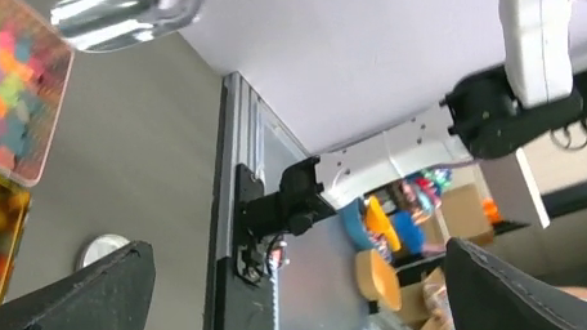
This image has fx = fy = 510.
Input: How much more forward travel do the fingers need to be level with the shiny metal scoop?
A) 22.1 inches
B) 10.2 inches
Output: B) 10.2 inches
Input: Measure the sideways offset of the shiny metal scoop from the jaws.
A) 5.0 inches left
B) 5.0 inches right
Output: A) 5.0 inches left
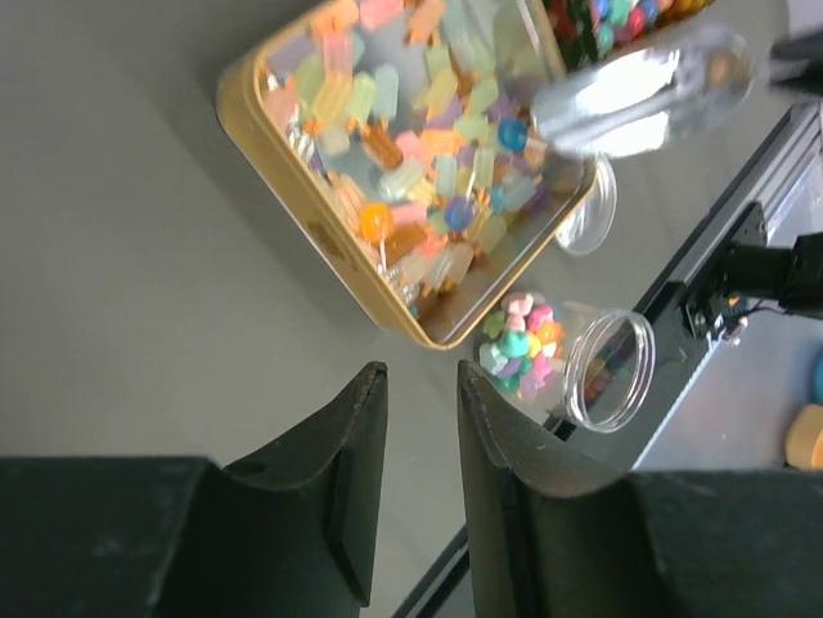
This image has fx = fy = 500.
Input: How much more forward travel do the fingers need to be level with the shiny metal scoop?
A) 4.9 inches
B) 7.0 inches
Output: B) 7.0 inches
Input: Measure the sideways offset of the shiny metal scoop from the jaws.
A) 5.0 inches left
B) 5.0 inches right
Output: B) 5.0 inches right
